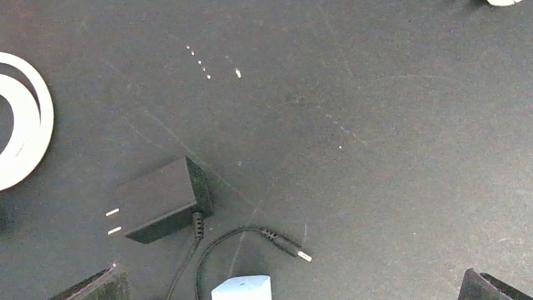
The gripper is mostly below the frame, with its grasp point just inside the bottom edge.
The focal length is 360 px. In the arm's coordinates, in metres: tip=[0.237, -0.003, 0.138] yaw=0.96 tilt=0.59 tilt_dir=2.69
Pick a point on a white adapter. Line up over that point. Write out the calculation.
White adapter: at (242, 298)
Where the gripper would land: (320, 248)
Error right in the image ≈ -0.038 m
Error up in the image ≈ -0.023 m
Image right, in the arm's axes = (cos(yaw), sin(yaw)) = (cos(0.96), sin(0.96)) = (0.574, 0.819)
Image up, in the arm's axes = (-sin(yaw), cos(yaw)) = (-0.819, 0.574)
Move = error right × image right + error up × image up = -0.038 × (0.574, 0.819) + (-0.023) × (-0.819, 0.574) = (-0.003, -0.044) m
New position = tip + move = (0.237, -0.003) + (-0.003, -0.044) = (0.234, -0.047) m
Length of the move = √((-0.003)² + (-0.044)²) = 0.044 m
Lined up to begin with (within 0.02 m)? 0.044 ≥ 0.02, so no
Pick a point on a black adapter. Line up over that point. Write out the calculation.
Black adapter: at (159, 201)
Where the gripper would land: (320, 248)
Error right in the image ≈ -0.091 m
Error up in the image ≈ 0.028 m
Image right, in the arm's axes = (cos(yaw), sin(yaw)) = (cos(0.96), sin(0.96)) = (0.574, 0.819)
Image up, in the arm's axes = (-sin(yaw), cos(yaw)) = (-0.819, 0.574)
Move = error right × image right + error up × image up = -0.091 × (0.574, 0.819) + 0.028 × (-0.819, 0.574) = (-0.075, -0.058) m
New position = tip + move = (0.237, -0.003) + (-0.075, -0.058) = (0.162, -0.061) m
Length of the move = √((-0.075)² + (-0.058)²) = 0.095 m
Lined up to begin with (within 0.02 m)? 0.095 ≥ 0.02, so no
